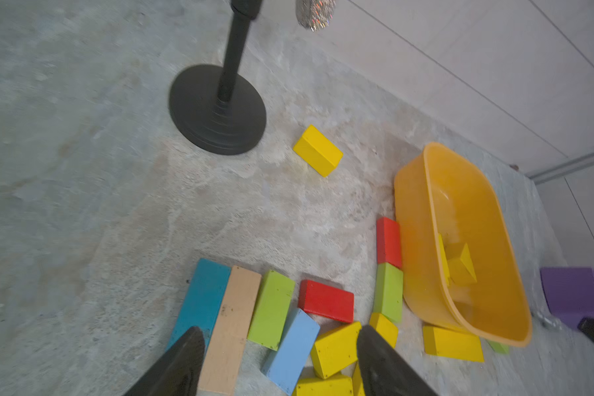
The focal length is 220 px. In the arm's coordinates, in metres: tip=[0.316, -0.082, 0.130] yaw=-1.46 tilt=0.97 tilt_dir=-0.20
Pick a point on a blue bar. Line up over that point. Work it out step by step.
Blue bar: pixel (208, 285)
Where the gripper would land: (231, 325)
Offset right in the image ≈ -0.021 m
Offset up in the image ≈ 0.028 m
Image right, in the arm's axes = (cos(yaw), sin(yaw)) = (cos(-1.46), sin(-1.46)) = (0.111, -0.994)
Image up, in the arm's axes = (-sin(yaw), cos(yaw)) = (0.994, 0.111)
Move = offset right · image right + offset up · image up = -0.021 · (0.111, -0.994) + 0.028 · (0.994, 0.111) = (0.026, 0.024) m
Goal = tip + move = (0.316, -0.082) + (0.026, 0.024) = (0.342, -0.058) m
Length of the move = √(0.026² + 0.024²) = 0.035 m
Lined up before moving (within 0.02 m)? 0.035 ≥ 0.02, so no
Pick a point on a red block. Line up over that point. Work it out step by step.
Red block: pixel (327, 301)
Where the gripper would land: (231, 325)
Offset right in the image ≈ 0.094 m
Offset up in the image ≈ 0.019 m
Image right, in the arm's axes = (cos(yaw), sin(yaw)) = (cos(-1.46), sin(-1.46)) = (0.111, -0.994)
Image up, in the arm's axes = (-sin(yaw), cos(yaw)) = (0.994, 0.111)
Move = offset right · image right + offset up · image up = 0.094 · (0.111, -0.994) + 0.019 · (0.994, 0.111) = (0.029, -0.091) m
Goal = tip + move = (0.316, -0.082) + (0.029, -0.091) = (0.345, -0.173) m
Length of the move = √(0.029² + (-0.091)²) = 0.096 m
Lined up before moving (within 0.02 m)? 0.096 ≥ 0.02, so no
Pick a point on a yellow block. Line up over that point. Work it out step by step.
Yellow block: pixel (316, 150)
Where the gripper would land: (231, 325)
Offset right in the image ≈ 0.082 m
Offset up in the image ≈ 0.177 m
Image right, in the arm's axes = (cos(yaw), sin(yaw)) = (cos(-1.46), sin(-1.46)) = (0.111, -0.994)
Image up, in the arm's axes = (-sin(yaw), cos(yaw)) = (0.994, 0.111)
Move = offset right · image right + offset up · image up = 0.082 · (0.111, -0.994) + 0.177 · (0.994, 0.111) = (0.185, -0.062) m
Goal = tip + move = (0.316, -0.082) + (0.185, -0.062) = (0.501, -0.144) m
Length of the move = √(0.185² + (-0.062)²) = 0.195 m
Lined up before moving (within 0.02 m)? 0.195 ≥ 0.02, so no
